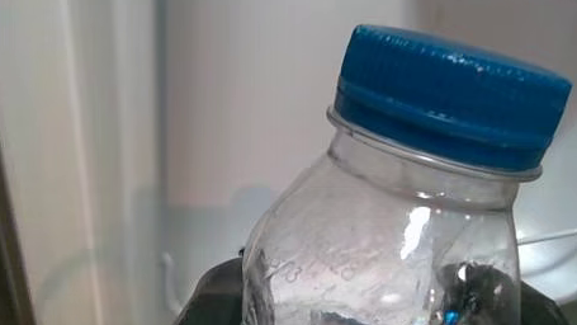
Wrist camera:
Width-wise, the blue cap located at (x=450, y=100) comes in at thirteen millimetres.
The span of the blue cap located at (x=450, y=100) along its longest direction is twenty-nine millimetres.
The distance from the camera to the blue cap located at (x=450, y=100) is sixty-two millimetres.
